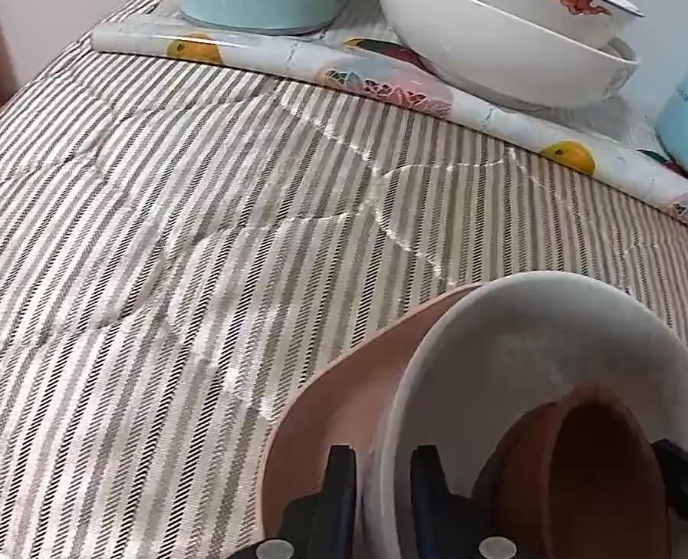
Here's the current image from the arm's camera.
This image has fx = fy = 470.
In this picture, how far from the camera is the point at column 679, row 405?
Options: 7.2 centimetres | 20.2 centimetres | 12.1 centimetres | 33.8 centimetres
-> 12.1 centimetres
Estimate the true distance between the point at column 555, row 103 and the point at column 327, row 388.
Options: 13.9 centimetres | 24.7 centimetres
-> 24.7 centimetres
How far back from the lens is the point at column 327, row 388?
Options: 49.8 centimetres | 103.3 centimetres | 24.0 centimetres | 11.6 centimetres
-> 11.6 centimetres
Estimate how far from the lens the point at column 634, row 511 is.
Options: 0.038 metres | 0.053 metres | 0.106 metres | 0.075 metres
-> 0.106 metres
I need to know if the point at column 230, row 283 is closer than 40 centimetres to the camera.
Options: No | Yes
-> Yes
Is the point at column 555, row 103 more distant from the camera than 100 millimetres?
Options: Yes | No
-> Yes
